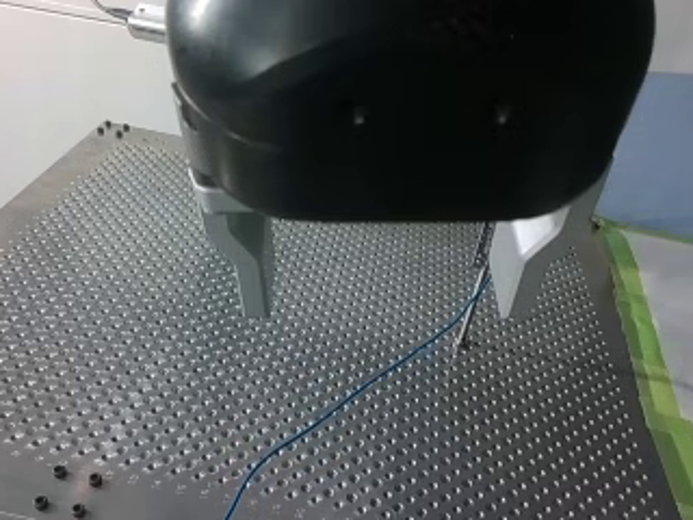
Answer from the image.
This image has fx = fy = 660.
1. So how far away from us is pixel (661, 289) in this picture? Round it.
In this image, the depth of pixel (661, 289) is roughly 92 cm.
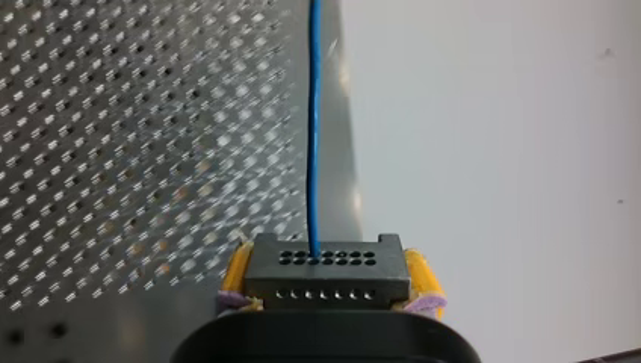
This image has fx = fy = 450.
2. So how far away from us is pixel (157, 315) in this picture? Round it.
In this image, the depth of pixel (157, 315) is roughly 38 cm.
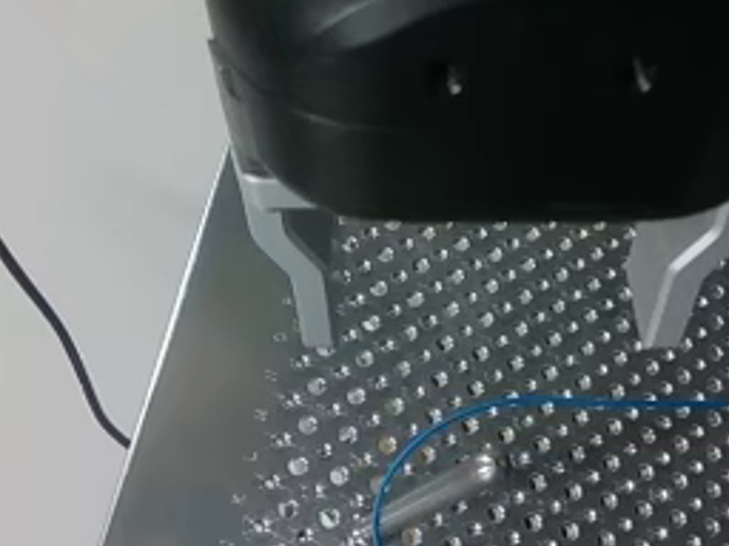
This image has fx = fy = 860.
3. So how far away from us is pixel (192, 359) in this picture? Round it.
In this image, the depth of pixel (192, 359) is roughly 41 cm.
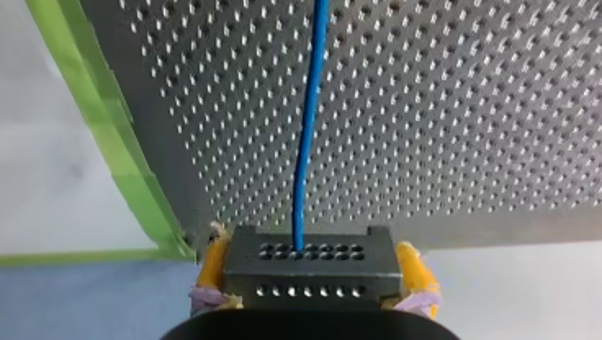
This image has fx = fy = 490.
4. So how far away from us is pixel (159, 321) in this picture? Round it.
In this image, the depth of pixel (159, 321) is roughly 72 cm.
